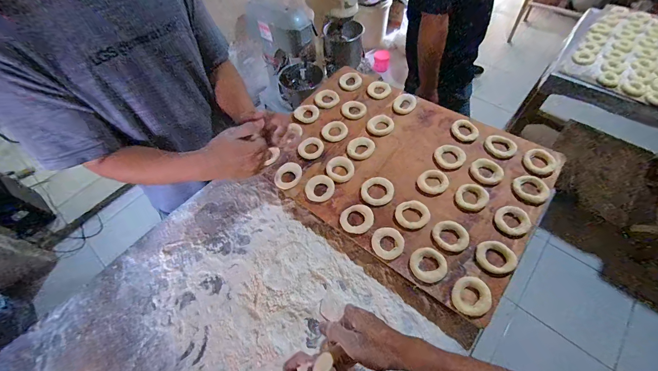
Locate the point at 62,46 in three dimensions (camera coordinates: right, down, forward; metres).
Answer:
(-0.412, -0.214, 0.435)

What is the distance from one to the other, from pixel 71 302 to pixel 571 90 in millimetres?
1676

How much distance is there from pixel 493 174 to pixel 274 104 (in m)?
1.683

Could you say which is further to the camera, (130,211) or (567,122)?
(130,211)

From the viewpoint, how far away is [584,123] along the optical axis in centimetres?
151.1

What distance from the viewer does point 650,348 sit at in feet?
3.974

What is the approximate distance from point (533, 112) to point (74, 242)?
2672mm

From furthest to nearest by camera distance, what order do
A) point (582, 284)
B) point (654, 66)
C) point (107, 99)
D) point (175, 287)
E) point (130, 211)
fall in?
point (130, 211), point (582, 284), point (654, 66), point (175, 287), point (107, 99)

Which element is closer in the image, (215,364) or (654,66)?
(215,364)

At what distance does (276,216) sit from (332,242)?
0.140 meters

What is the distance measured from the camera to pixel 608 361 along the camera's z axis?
4.013ft

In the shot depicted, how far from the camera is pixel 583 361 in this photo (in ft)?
4.117

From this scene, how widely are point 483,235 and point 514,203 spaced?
104 millimetres

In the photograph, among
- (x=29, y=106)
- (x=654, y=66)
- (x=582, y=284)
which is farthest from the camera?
(x=582, y=284)

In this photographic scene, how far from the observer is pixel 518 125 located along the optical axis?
162.7cm

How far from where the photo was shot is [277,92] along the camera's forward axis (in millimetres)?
1937

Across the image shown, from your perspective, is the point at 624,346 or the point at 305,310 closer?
the point at 305,310

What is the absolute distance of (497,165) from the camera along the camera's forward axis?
59.9cm

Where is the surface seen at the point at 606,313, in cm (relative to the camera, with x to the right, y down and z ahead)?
(131.3, 60.3, 133.3)

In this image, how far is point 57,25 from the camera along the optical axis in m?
0.424

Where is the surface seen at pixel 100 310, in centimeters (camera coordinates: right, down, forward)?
(-43.7, 23.9, 54.0)

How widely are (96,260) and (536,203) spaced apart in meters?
2.050

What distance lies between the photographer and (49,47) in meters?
0.425
